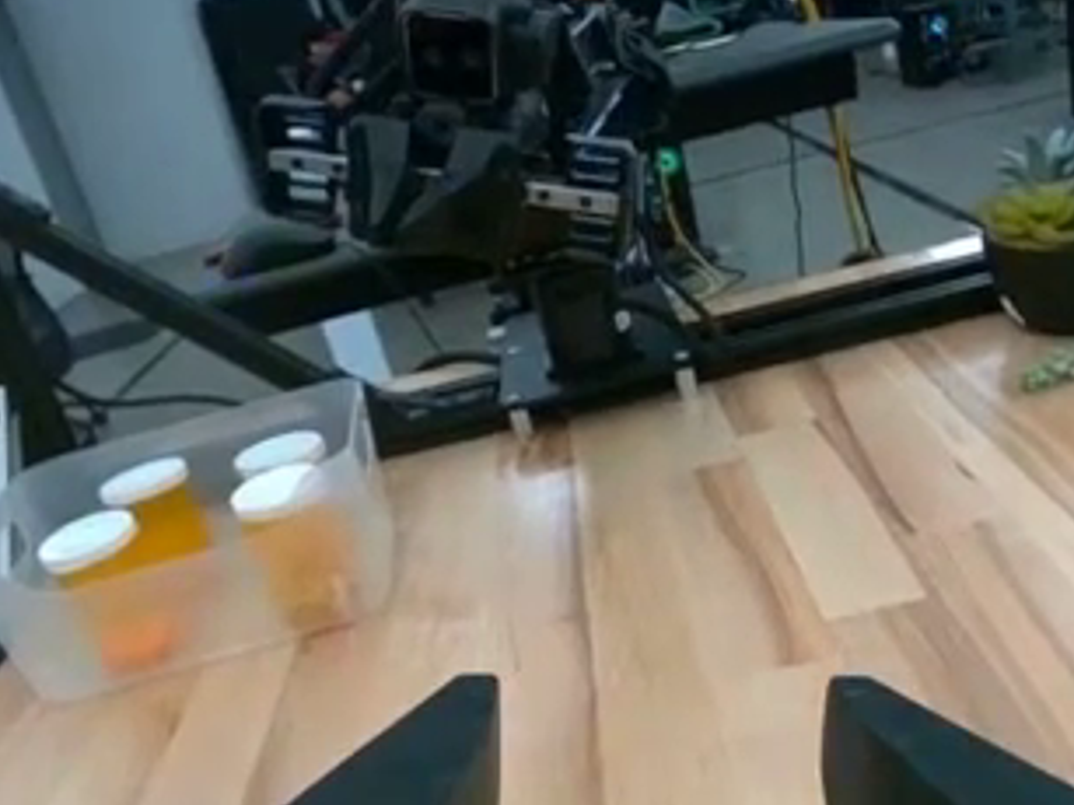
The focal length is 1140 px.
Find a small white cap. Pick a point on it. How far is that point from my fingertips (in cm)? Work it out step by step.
Where the fingertips would meet: pixel (681, 721), depth ≈ 10.9 cm
Small white cap: pixel (92, 537), depth ≈ 52.9 cm
Ahead = object depth - fingertip depth = 52.9 - 10.9 = 42.0 cm
Right of the fingertips ≈ -23.4 cm
Down from the fingertips ≈ -1.4 cm
Straight-line distance = sqrt(ahead^2 + right^2 + down^2) = sqrt(42.0^2 + (-23.4)^2 + (-1.4)^2) = 48.1 cm
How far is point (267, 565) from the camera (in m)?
0.526
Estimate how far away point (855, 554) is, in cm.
48.6
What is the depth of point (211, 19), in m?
4.219
